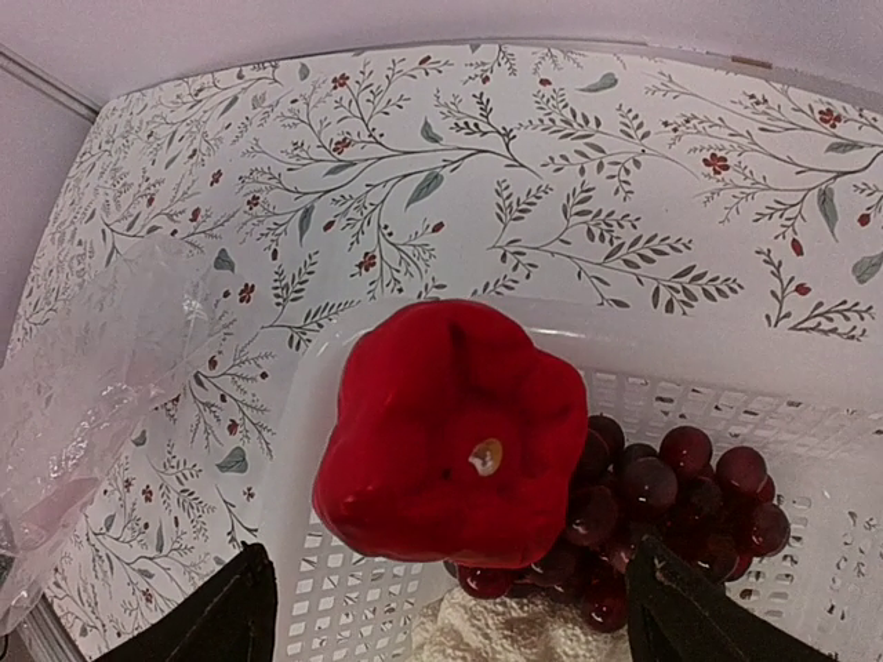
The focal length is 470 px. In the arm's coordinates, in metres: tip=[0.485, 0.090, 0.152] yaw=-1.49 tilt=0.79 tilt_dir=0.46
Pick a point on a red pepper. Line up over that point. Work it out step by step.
Red pepper: at (458, 437)
Where the gripper would land: (456, 564)
Offset right in the picture ≈ 0.002 m
Offset up in the picture ≈ 0.029 m
Picture right, in the arm's axes = (cos(yaw), sin(yaw)) = (cos(-1.49), sin(-1.49)) = (0.081, -0.997)
Picture up, in the arm's axes = (-sin(yaw), cos(yaw)) = (0.997, 0.081)
Move = offset right · picture right + offset up · picture up = 0.002 · (0.081, -0.997) + 0.029 · (0.997, 0.081) = (0.029, 0.000) m
Goal = tip + move = (0.485, 0.090) + (0.029, 0.000) = (0.514, 0.090) m
Distance to move = √(0.029² + 0.000²) = 0.029 m
Lined up before moving (within 0.02 m)? 0.029 ≥ 0.02, so no
